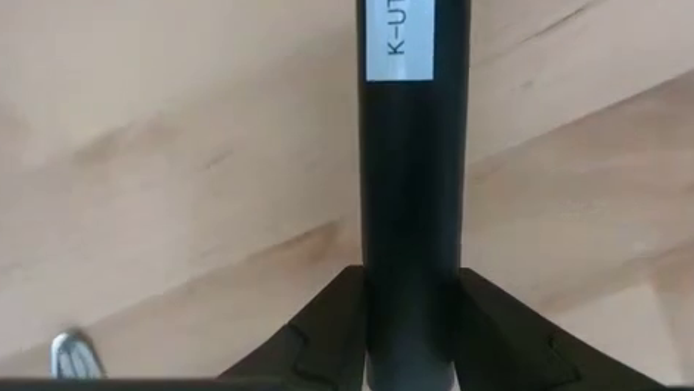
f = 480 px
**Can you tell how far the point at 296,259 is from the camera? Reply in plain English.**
Roughly 5.3 inches.

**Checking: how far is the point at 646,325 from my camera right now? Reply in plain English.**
I'd estimate 5.3 inches.

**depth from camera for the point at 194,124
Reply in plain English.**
I'd estimate 5.1 inches.

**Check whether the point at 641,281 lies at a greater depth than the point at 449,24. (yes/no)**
yes

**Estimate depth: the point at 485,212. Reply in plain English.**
The camera is 5.2 inches from the point at 485,212.

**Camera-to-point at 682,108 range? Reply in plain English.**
The point at 682,108 sits about 4.9 inches away.

